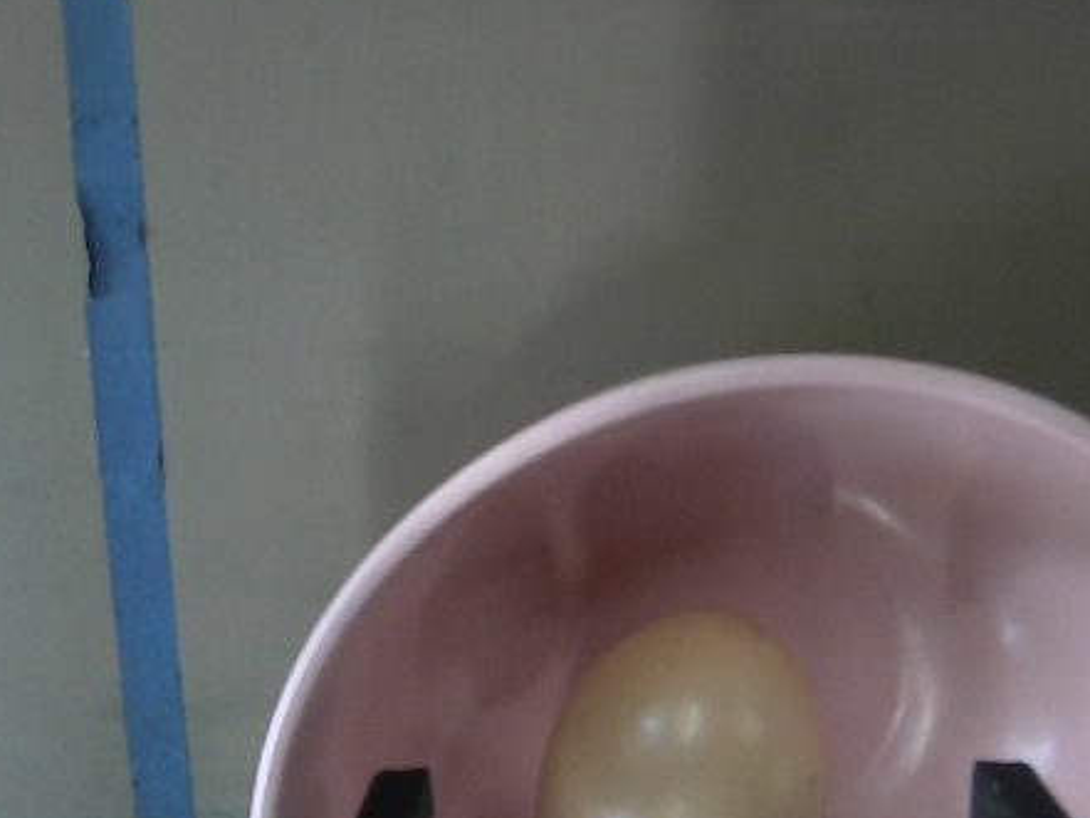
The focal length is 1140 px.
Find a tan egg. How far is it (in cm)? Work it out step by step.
Pixel: (685, 757)
Endpoints: (540, 798), (821, 798)
Apparent size = 821 − 540 = 281 px
True size ≈ 4.2 cm
Depth = focal length × true size ÷ apparent size = 1140 × 4.2 ÷ 281 = 17.0 cm
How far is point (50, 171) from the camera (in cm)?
17.1
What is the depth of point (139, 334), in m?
0.177
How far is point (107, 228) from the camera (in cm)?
17.4
